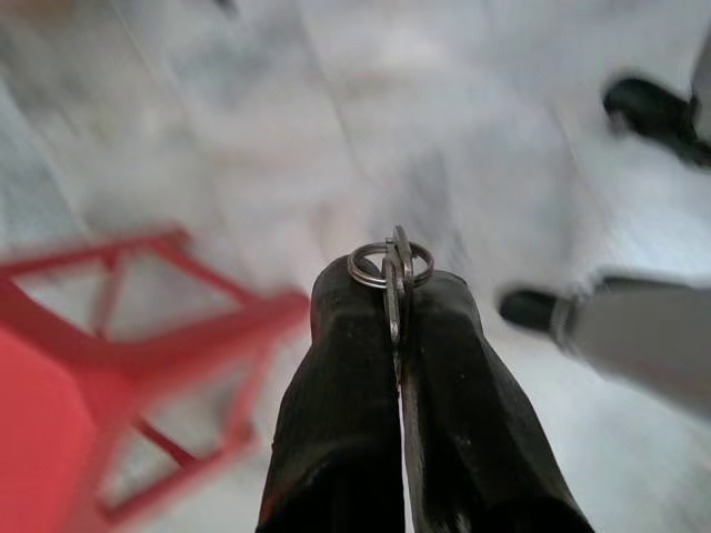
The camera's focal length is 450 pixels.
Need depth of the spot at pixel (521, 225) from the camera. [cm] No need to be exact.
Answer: 69 cm
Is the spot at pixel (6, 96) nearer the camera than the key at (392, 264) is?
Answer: no
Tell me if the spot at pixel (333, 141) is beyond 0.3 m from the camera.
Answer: yes
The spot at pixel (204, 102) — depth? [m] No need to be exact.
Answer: 0.83 m
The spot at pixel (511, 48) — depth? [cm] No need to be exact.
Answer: 67 cm
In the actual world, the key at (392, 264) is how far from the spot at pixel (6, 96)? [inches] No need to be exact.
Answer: 47 in
